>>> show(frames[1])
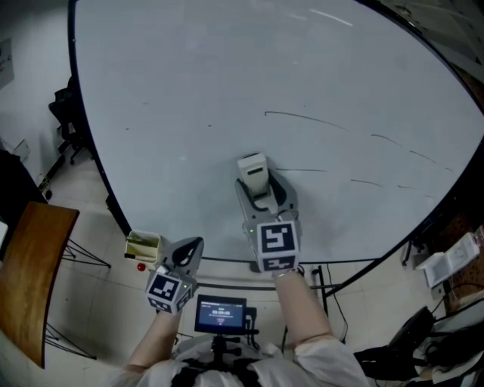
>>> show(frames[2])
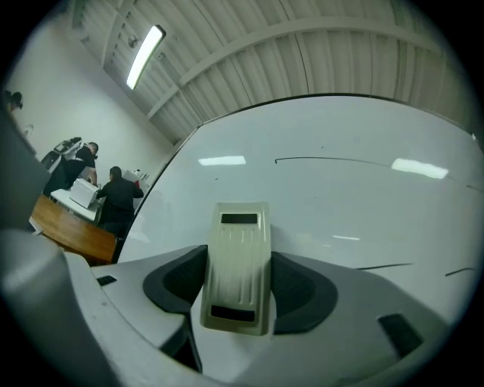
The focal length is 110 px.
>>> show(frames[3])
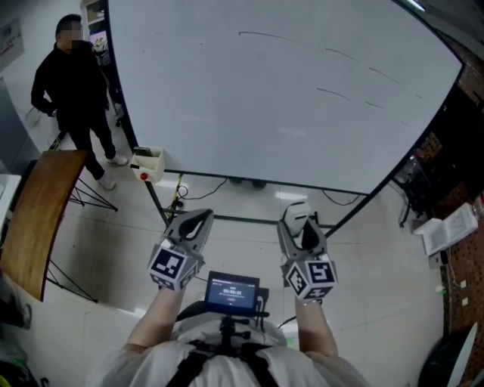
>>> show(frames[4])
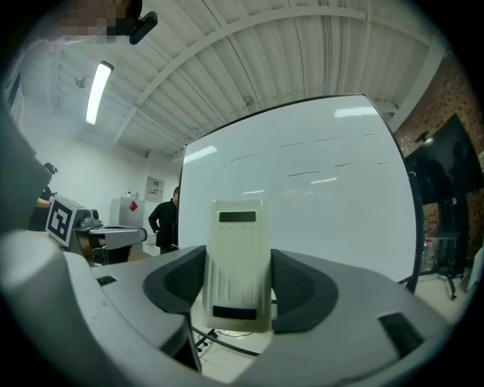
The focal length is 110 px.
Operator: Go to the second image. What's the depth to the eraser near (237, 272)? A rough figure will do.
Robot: 86 mm.
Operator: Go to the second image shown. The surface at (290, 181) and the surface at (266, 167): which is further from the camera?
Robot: The surface at (266, 167).
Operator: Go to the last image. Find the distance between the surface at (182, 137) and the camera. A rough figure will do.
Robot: 2137 mm.
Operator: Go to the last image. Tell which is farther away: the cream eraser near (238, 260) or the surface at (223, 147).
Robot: The surface at (223, 147).
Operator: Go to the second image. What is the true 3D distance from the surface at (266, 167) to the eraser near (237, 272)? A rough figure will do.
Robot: 140 mm.
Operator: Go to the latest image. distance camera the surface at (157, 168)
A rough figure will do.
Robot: 2347 mm.
